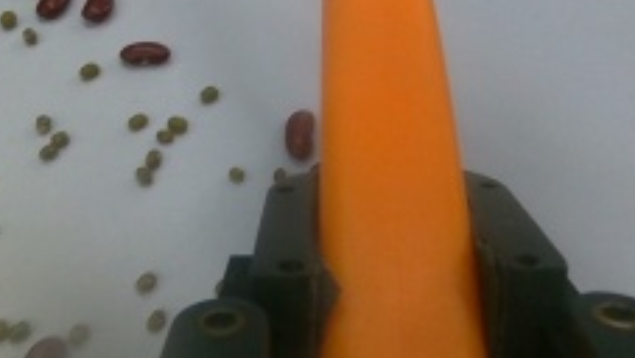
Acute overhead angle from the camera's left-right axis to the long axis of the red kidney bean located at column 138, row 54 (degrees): 4
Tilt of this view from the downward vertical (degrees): 34
